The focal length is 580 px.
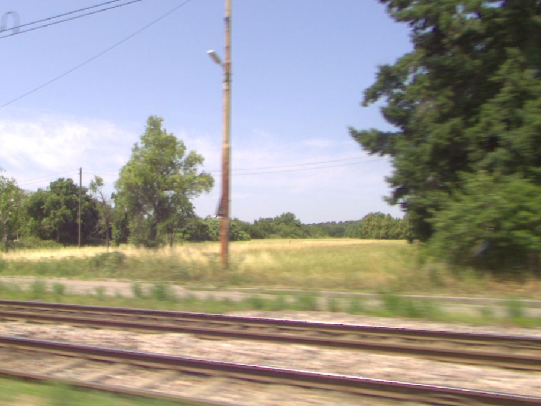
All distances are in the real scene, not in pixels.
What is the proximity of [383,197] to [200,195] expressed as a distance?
20638mm

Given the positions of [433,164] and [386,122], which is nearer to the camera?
[433,164]

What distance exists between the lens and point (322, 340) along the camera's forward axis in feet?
26.4

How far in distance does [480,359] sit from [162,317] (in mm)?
5587

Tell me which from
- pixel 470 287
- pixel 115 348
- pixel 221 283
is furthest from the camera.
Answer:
pixel 221 283

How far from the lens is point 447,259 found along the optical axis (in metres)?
17.7

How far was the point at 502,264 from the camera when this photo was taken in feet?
57.3

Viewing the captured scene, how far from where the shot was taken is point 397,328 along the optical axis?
9197mm

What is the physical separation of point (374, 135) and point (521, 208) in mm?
9460

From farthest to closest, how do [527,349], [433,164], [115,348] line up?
[433,164], [527,349], [115,348]

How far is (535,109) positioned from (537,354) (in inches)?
553

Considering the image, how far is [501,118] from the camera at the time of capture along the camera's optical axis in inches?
875

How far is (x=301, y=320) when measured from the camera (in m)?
10.6

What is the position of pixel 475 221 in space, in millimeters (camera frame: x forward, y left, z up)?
(17279, -5464, -538)

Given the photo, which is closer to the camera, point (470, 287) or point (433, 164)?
point (470, 287)

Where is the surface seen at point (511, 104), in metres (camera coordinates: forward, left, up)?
(21.88, -7.95, 3.15)

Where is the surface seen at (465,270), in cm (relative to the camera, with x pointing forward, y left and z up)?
(1799, -548, -192)

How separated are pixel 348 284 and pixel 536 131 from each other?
769cm

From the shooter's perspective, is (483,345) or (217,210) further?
(217,210)

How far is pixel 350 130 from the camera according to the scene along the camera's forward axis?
26.5m

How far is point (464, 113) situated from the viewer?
2330 cm

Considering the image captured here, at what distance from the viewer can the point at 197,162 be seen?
44.1 metres

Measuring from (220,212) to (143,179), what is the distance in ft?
71.9
